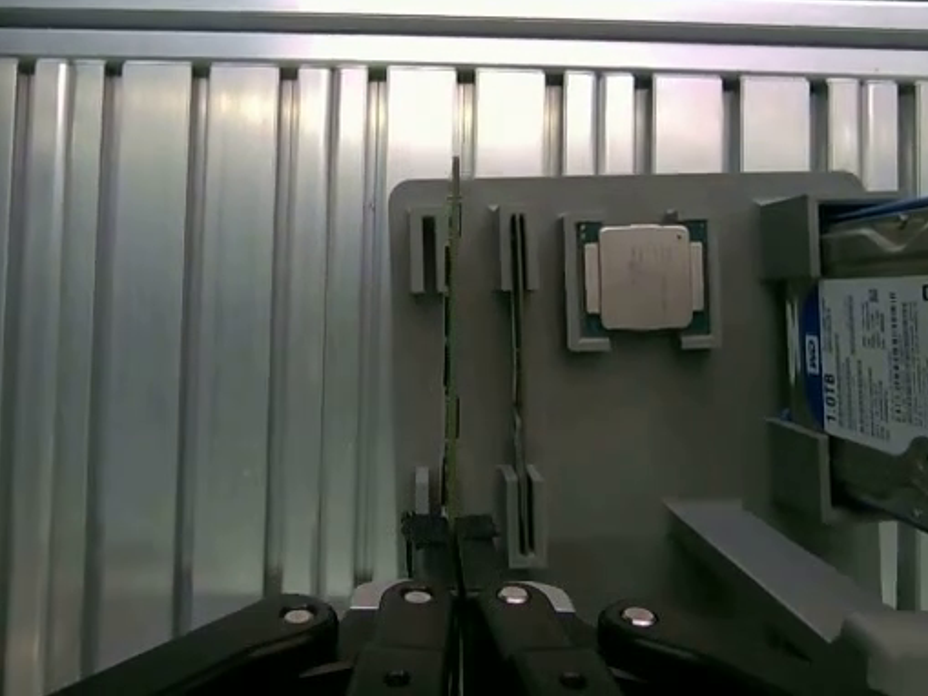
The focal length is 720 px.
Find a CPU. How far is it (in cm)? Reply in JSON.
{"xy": [642, 281], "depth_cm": 29.7}
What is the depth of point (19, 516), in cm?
31.2
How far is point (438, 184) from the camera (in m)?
0.313
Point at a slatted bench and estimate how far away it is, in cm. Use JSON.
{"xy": [163, 372], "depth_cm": 31.3}
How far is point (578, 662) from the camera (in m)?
0.087
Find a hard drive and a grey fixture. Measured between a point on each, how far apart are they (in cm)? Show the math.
Hard drive: pixel (910, 372), depth ≈ 22.8 cm
Grey fixture: pixel (635, 443), depth ≈ 30.7 cm
Gap in the image plane ≈ 7.7 cm
Depth gap = 30.7 − 22.8 = 7.9 cm
Total distance = √(gap in the image plane² + depth gap²) = √(7.7² + 7.9²) = 11.0 cm
